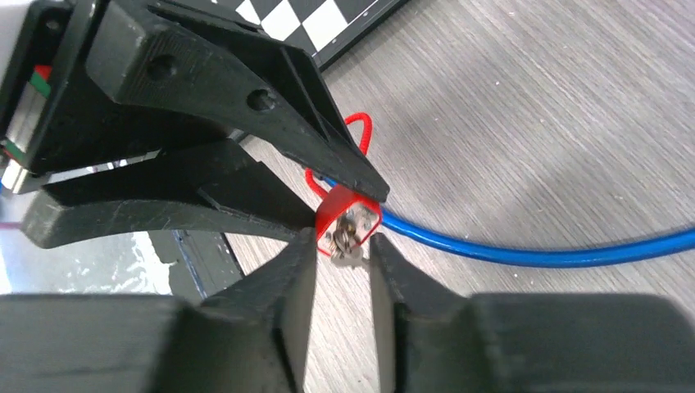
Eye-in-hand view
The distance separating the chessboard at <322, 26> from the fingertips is 0.25 metres.
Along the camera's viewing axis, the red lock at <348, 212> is 0.16 metres out.
